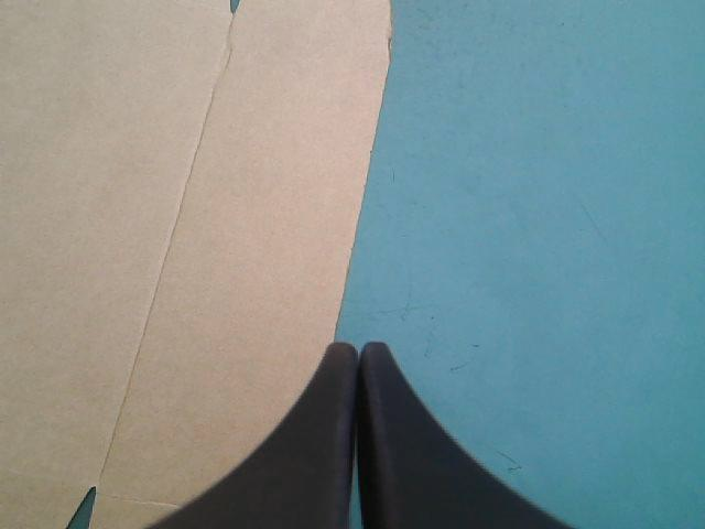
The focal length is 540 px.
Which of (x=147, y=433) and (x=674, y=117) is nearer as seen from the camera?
(x=147, y=433)

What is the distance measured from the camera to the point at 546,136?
0.337 m

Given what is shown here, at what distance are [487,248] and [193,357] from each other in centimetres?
17.4

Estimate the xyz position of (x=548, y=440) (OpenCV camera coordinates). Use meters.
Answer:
(0.105, 0.107, 0.293)

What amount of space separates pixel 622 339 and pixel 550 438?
0.070 meters

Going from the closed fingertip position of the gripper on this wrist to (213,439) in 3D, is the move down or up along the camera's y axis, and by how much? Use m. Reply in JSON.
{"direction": "down", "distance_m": 0.069}

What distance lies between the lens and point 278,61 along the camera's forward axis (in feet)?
1.088

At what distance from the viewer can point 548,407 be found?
297 millimetres

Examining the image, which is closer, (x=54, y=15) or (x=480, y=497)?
(x=480, y=497)

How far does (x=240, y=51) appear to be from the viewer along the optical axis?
1.085 feet

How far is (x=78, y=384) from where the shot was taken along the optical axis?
0.907 feet

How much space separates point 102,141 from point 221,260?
96 millimetres

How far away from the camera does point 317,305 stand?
29.8cm

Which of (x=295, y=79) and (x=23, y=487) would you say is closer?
(x=23, y=487)

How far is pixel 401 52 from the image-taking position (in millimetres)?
342

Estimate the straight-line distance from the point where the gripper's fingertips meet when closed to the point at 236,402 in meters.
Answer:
0.178

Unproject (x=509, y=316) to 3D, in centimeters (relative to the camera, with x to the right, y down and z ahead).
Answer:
(8.9, 4.4, 30.7)

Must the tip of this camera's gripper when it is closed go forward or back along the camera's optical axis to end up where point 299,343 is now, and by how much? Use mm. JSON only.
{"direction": "forward", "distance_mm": 170}

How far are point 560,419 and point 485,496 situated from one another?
0.258 metres

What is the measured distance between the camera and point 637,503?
289 mm

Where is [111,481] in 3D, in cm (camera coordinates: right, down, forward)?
(-11.6, 11.8, 26.8)

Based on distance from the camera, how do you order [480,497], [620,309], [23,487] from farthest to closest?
1. [620,309]
2. [23,487]
3. [480,497]

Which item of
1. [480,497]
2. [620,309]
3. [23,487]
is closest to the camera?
[480,497]

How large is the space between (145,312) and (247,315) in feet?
0.172

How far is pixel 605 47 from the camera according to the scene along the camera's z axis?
0.357 metres

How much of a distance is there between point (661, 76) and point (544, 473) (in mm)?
258

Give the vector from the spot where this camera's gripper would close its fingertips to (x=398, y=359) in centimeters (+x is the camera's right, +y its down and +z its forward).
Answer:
(2.4, 3.4, 17.3)
